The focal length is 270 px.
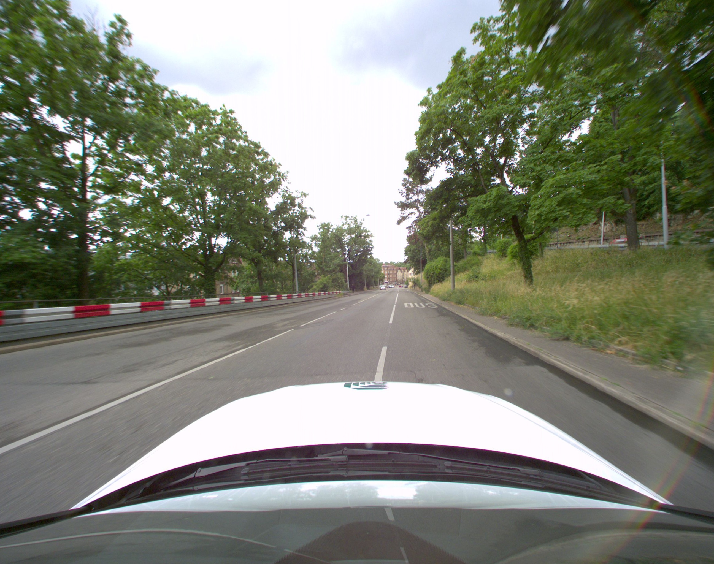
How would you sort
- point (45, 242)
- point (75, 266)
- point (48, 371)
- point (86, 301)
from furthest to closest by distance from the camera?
point (86, 301)
point (75, 266)
point (45, 242)
point (48, 371)

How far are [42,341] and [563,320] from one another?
12.7 m

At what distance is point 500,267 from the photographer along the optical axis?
1239 inches

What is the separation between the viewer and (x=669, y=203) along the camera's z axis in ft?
21.2

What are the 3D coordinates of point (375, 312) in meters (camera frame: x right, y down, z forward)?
(0.73, 1.73, 14.53)

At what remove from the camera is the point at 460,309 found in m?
15.0

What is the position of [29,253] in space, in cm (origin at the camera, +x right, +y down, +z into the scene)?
(-1061, -85, 852)

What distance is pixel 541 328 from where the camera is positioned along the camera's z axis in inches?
264

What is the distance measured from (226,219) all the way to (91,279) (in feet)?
21.7

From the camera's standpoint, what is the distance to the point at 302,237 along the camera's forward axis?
29.7 metres

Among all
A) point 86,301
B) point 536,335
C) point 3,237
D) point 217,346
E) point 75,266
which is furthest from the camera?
point 86,301

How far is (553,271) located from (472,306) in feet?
50.0

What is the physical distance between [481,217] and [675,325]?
33.7 feet

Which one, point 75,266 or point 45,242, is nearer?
point 45,242

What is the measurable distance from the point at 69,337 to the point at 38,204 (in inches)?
320

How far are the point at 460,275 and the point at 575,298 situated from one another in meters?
30.5

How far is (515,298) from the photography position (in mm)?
10725

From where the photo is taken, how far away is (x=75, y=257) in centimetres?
1010

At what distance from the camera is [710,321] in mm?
3962

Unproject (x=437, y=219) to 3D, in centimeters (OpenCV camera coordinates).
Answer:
(522, -417, 1859)

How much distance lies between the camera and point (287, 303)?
68.8 feet

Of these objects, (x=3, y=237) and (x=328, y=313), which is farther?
(x=328, y=313)

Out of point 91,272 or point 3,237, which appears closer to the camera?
point 3,237
